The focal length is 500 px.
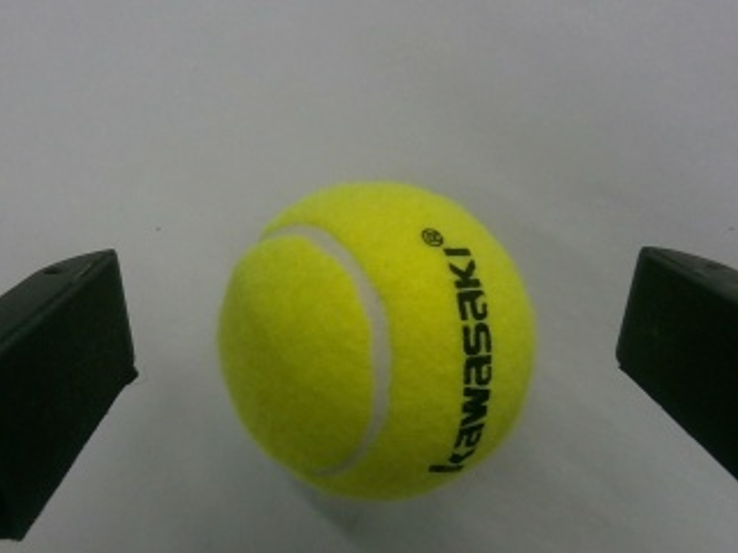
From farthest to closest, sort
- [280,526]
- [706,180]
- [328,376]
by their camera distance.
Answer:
[706,180], [280,526], [328,376]

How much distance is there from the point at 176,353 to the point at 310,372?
0.252ft

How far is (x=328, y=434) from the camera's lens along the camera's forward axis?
0.084 m

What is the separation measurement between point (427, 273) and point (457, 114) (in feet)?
0.300

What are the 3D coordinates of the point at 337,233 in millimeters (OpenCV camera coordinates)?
(-6, -7, 87)

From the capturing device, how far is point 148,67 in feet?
0.526

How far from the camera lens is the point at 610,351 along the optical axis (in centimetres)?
14.5

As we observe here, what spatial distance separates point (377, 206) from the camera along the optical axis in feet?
0.297

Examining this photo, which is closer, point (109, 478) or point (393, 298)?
point (393, 298)

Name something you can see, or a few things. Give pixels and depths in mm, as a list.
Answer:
- ball (379,339): 81 mm

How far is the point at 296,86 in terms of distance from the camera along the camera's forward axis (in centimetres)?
16.0

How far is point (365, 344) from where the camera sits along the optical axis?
0.080 meters

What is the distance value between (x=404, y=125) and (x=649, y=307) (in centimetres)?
9.5

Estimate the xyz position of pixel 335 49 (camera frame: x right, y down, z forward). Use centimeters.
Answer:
(-1.1, -7.4, 16.2)

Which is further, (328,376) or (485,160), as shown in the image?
(485,160)

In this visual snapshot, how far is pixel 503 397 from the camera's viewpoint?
9.0cm

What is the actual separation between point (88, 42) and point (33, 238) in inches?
2.72

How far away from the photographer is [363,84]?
160 mm
